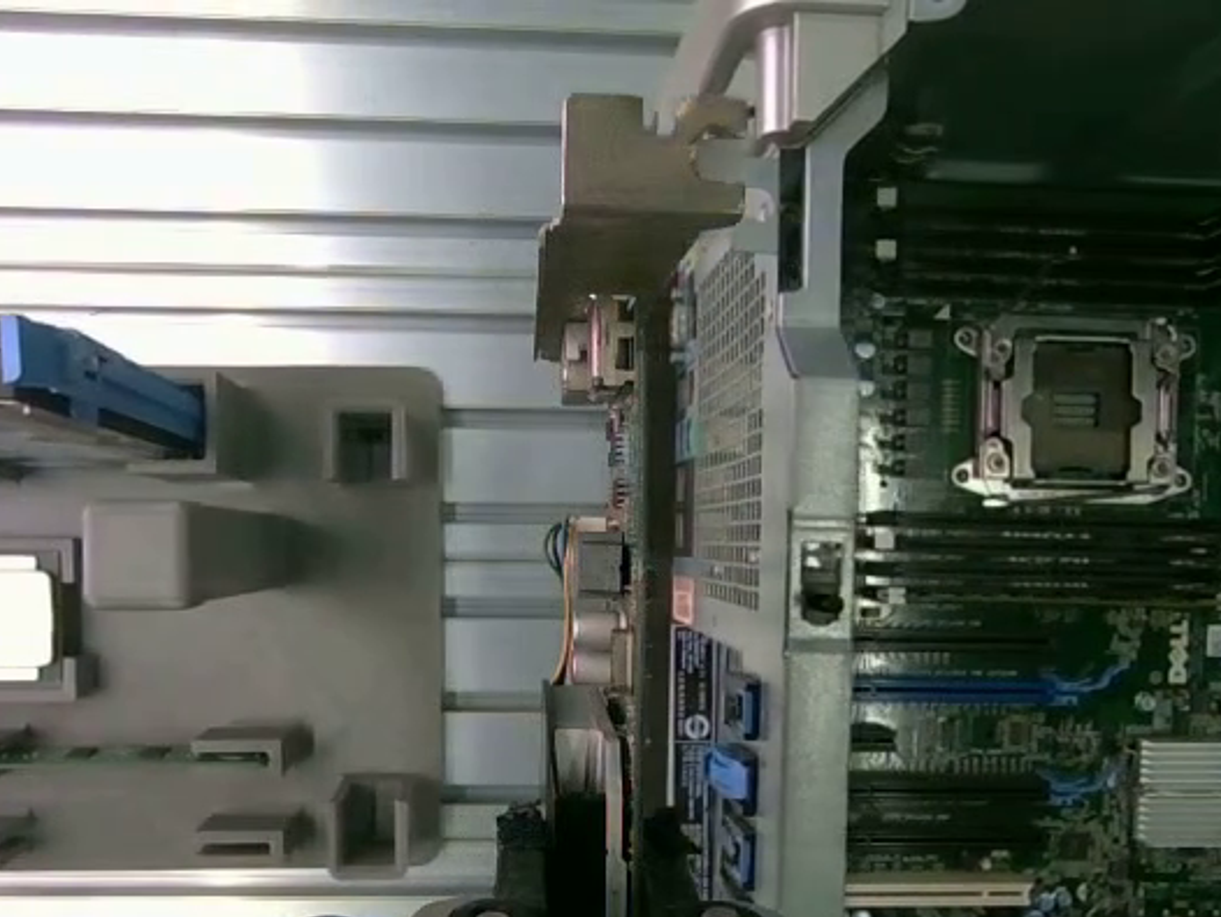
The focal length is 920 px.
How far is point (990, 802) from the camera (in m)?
0.376
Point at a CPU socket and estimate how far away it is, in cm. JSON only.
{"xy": [1078, 393], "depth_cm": 37.1}
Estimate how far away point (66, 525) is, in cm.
37.0
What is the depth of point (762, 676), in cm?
24.1
